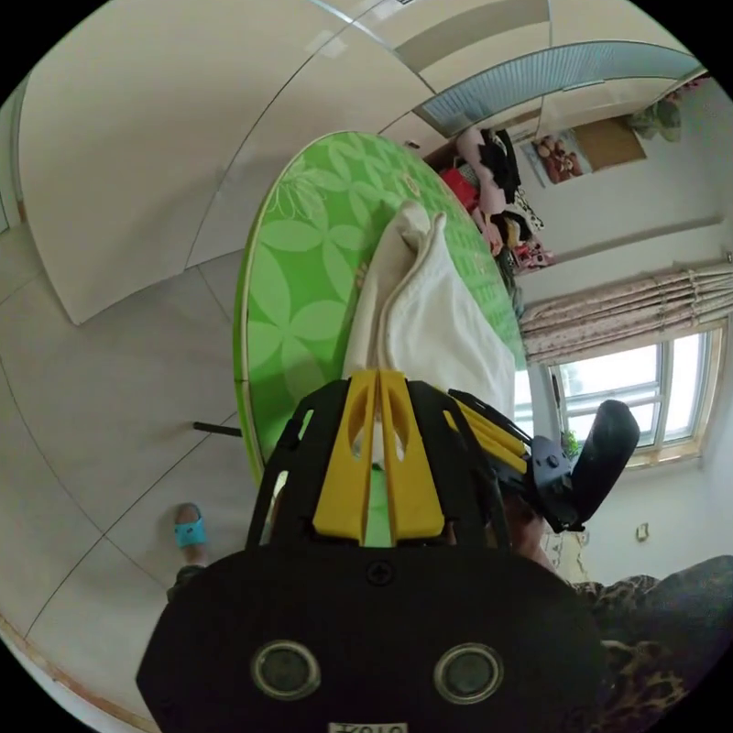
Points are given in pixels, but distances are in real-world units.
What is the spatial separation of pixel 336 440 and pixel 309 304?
0.134m

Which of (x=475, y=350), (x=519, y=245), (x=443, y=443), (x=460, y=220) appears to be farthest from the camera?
(x=519, y=245)

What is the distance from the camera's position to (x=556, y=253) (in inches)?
63.19

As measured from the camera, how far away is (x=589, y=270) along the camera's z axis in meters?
1.475

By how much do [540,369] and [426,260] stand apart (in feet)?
8.508

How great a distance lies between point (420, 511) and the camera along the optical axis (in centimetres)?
6.3

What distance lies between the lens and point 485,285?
0.630 m

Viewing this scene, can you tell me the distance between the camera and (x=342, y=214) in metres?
0.245

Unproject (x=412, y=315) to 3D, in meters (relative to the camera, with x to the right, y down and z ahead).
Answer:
(0.044, -0.048, 0.239)

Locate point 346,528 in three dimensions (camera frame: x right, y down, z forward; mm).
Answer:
(-5, 42, 59)

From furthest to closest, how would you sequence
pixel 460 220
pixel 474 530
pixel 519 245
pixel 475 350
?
1. pixel 519 245
2. pixel 460 220
3. pixel 475 350
4. pixel 474 530

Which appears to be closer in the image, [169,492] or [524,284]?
[169,492]

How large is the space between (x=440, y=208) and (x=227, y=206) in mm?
587

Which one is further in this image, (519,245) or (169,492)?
(519,245)

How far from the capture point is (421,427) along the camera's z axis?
90 millimetres

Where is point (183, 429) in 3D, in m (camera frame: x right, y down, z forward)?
(-0.640, 0.213, 0.750)

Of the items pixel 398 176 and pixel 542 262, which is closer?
pixel 398 176

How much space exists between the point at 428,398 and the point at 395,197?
1.204 ft

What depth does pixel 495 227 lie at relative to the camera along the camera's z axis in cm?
139.3

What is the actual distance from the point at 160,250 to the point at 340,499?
0.849 m

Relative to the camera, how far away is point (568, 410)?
7.925 feet

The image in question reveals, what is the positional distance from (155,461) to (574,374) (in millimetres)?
3382

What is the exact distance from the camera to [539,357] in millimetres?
1955
